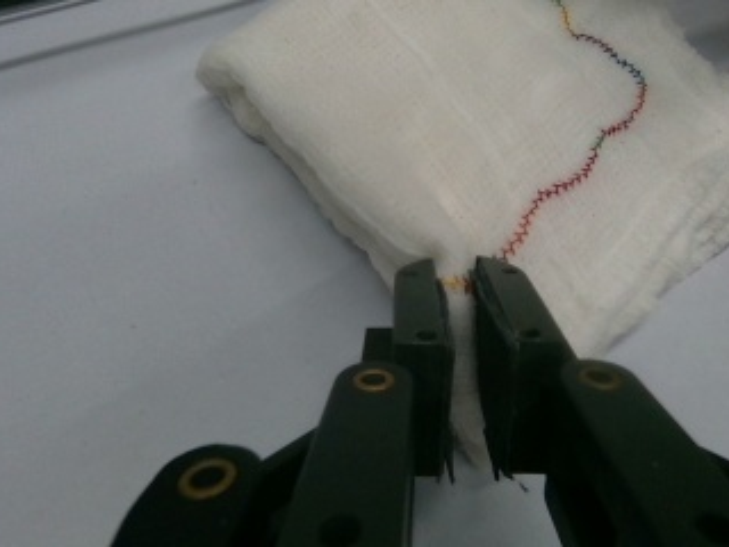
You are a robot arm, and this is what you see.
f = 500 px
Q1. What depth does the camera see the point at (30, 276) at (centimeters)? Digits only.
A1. 12

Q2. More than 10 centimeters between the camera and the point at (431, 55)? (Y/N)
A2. Y

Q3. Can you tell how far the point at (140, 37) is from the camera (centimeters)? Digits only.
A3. 16

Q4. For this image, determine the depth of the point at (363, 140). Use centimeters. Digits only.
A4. 11

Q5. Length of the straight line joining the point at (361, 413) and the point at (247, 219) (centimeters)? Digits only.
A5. 8

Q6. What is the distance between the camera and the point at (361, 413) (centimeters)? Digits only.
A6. 6

